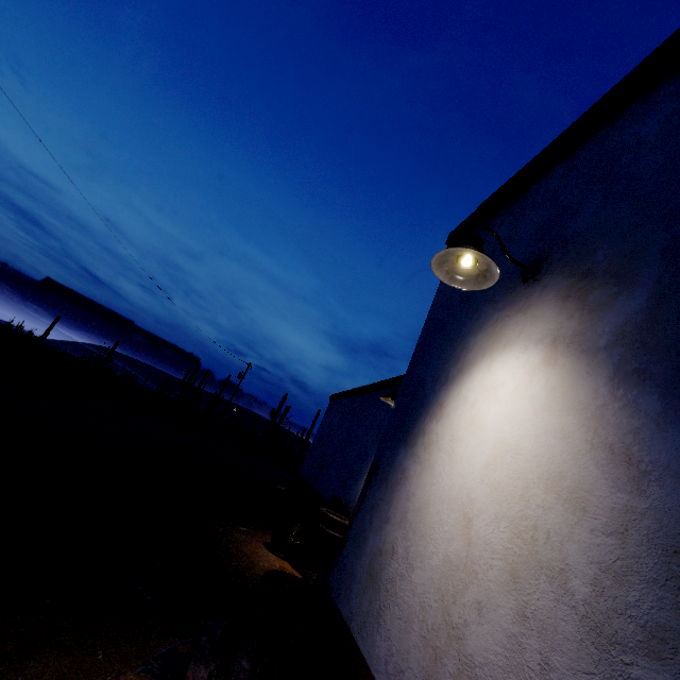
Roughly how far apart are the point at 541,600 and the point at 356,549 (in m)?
1.89

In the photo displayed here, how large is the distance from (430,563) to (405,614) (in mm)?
336

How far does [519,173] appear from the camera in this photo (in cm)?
339

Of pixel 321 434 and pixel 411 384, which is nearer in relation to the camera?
pixel 411 384

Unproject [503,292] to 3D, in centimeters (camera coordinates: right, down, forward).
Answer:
(133, -38, 276)

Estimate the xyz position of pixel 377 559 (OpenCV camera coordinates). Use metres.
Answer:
(0.29, 1.67, 2.58)

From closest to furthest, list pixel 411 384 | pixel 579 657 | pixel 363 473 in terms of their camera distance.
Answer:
1. pixel 579 657
2. pixel 411 384
3. pixel 363 473

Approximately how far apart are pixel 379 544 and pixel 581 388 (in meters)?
1.89

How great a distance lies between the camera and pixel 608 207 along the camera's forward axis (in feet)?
6.91

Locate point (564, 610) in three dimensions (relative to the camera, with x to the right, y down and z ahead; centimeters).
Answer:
(84, 102, 128)

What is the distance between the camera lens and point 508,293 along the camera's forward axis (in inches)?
106

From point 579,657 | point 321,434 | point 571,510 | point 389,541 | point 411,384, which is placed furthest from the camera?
point 321,434

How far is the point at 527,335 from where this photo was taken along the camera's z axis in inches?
87.8

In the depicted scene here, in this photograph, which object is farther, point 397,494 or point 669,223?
point 397,494

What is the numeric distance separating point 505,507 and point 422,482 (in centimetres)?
84

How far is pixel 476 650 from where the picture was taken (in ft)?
4.98

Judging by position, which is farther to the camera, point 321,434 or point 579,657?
point 321,434

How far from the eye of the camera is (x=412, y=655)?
72.3 inches

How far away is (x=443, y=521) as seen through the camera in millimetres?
2115

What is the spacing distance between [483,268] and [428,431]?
1.35 meters

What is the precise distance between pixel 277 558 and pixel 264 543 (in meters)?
0.56

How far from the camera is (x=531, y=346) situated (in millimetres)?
2139

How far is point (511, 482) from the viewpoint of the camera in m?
1.78
